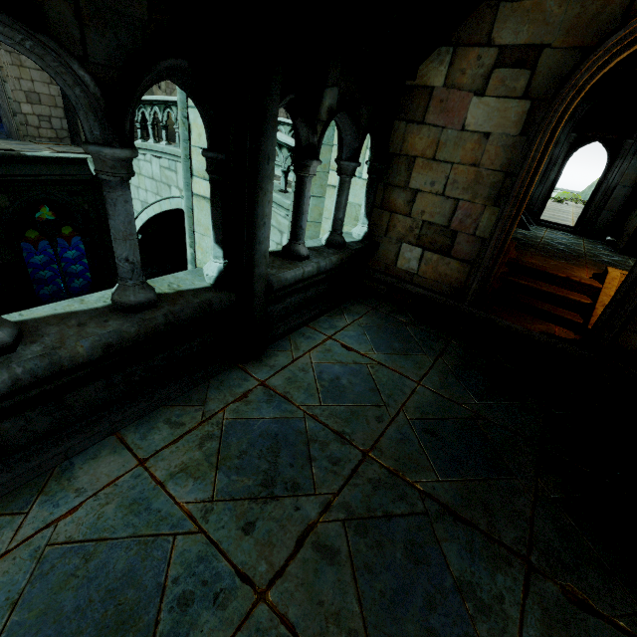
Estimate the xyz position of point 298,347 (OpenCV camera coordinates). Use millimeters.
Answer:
(-273, 393, 4266)

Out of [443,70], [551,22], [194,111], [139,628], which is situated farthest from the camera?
[443,70]

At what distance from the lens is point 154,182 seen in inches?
396

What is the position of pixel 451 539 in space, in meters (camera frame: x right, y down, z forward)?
(1.01, 1.68, 2.42)

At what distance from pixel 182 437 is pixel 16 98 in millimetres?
14512

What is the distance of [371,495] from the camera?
2.63 meters

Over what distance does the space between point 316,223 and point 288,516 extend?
541cm

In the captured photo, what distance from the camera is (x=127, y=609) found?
1830mm

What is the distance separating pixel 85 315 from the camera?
2.59 meters

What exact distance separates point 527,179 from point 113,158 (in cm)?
478

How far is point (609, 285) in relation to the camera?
16.7 ft

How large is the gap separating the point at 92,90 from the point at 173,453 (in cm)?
265

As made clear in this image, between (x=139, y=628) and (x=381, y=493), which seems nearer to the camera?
(x=139, y=628)

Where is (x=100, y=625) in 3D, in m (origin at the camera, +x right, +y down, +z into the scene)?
(-1.21, 1.70, 1.76)

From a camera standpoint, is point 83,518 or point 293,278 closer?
point 83,518

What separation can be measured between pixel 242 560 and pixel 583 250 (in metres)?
9.58

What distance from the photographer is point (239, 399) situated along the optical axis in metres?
3.33

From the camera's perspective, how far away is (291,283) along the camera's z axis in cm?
404

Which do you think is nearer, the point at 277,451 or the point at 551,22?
the point at 277,451

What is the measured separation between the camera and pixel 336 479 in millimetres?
2713

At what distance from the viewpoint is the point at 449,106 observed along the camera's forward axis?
4625 mm

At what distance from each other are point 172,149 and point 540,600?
1081cm

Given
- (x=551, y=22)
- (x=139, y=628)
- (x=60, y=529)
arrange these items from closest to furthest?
(x=139, y=628) < (x=60, y=529) < (x=551, y=22)
